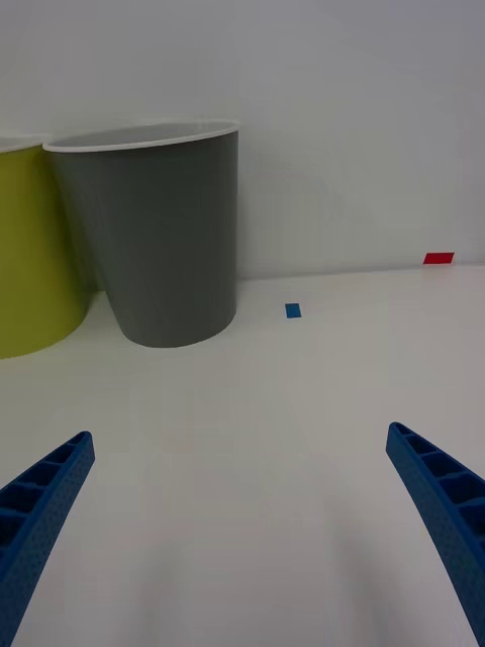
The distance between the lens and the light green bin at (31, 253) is 43 cm.
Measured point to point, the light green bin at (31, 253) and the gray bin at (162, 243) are 15 cm apart.
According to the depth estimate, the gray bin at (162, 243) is 40 cm from the camera.
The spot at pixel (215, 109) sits 50 cm from the camera.
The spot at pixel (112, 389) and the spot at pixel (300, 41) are 46 cm apart.
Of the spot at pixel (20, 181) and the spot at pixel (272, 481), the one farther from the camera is the spot at pixel (20, 181).
